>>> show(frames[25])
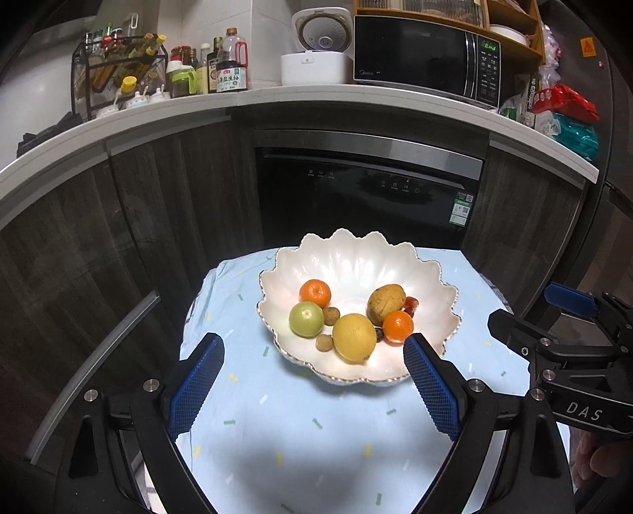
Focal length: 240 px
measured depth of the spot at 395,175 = 51.7 cm.
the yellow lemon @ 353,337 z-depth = 27.4 cm.
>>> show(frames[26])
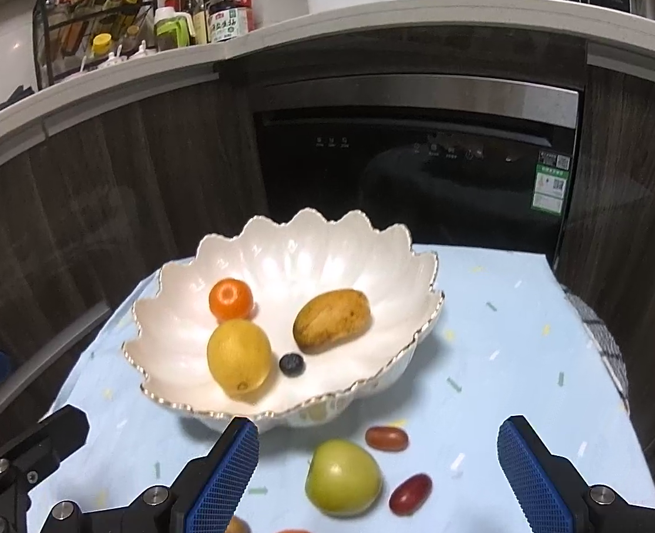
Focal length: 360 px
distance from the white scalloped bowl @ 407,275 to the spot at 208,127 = 55.0 cm.
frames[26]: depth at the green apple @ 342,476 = 17.9 cm.
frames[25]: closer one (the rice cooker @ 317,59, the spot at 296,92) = The spot at 296,92.
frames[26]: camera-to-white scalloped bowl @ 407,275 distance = 33.5 cm.
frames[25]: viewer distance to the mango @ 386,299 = 34.0 cm.
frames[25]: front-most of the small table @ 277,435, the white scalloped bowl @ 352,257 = The small table.
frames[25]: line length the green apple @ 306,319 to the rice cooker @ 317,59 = 79.1 cm.
